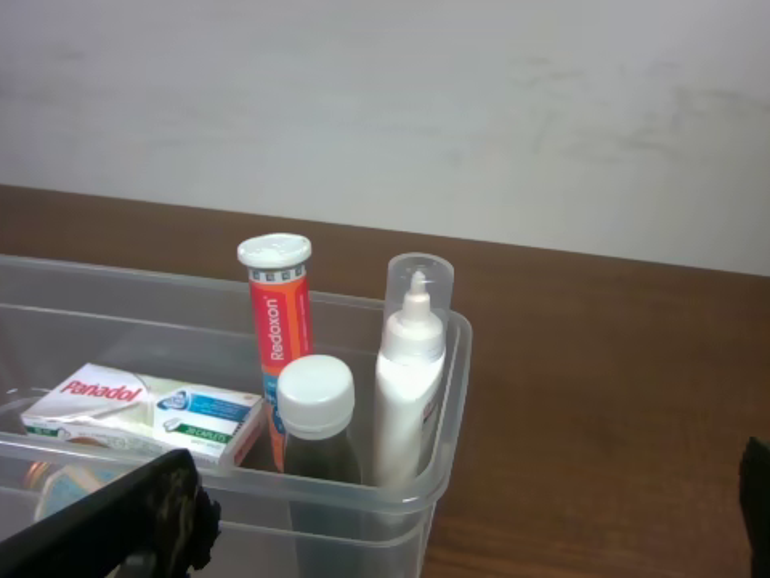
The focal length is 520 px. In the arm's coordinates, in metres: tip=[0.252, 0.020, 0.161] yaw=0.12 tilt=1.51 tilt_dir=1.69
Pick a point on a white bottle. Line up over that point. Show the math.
White bottle: pixel (409, 363)
Going straight down, the gripper lands: below the image
Gap right in the image ≈ -0.015 m
Gap up in the image ≈ 0.129 m
Image right, in the arm's axes = (cos(yaw), sin(yaw)) = (cos(0.12), sin(0.12)) = (0.993, 0.120)
Image up, in the arm's axes = (-sin(yaw), cos(yaw)) = (-0.120, 0.993)
Move = gap right × image right + gap up × image up = -0.015 × (0.993, 0.120) + 0.129 × (-0.120, 0.993) = (-0.030, 0.126) m
Goal = tip + move = (0.252, 0.020) + (-0.030, 0.126) = (0.222, 0.146) m
Length of the move = √((-0.030)² + 0.126²) = 0.130 m
Lined up before the move (within 0.02 m)? 0.130 ≥ 0.02, so no
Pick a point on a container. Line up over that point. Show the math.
Container: pixel (39, 315)
Going straight down, the gripper lands: below the image
Gap right in the image ≈ -0.253 m
Gap up in the image ≈ 0.209 m
Image right, in the arm's axes = (cos(yaw), sin(yaw)) = (cos(0.12), sin(0.12)) = (0.993, 0.120)
Image up, in the arm's axes = (-sin(yaw), cos(yaw)) = (-0.120, 0.993)
Move = gap right × image right + gap up × image up = -0.253 × (0.993, 0.120) + 0.209 × (-0.120, 0.993) = (-0.276, 0.177) m
Goal = tip + move = (0.252, 0.020) + (-0.276, 0.177) = (-0.024, 0.197) m
Length of the move = √((-0.276)² + 0.177²) = 0.328 m
Lined up before the move (within 0.02 m)? 0.328 ≥ 0.02, so no
